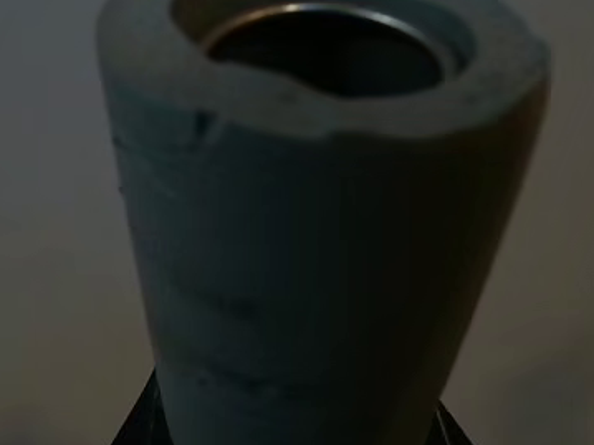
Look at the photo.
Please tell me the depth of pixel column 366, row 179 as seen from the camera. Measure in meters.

Close to 0.048 m.

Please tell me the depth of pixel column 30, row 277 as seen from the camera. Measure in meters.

Close to 0.342 m.

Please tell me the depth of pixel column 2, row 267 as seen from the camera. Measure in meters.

Close to 0.334 m.

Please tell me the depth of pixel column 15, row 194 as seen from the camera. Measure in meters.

Close to 0.313 m.

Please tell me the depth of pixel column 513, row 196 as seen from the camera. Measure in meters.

Close to 0.063 m.

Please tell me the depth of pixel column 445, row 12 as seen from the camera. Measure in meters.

Close to 0.067 m.

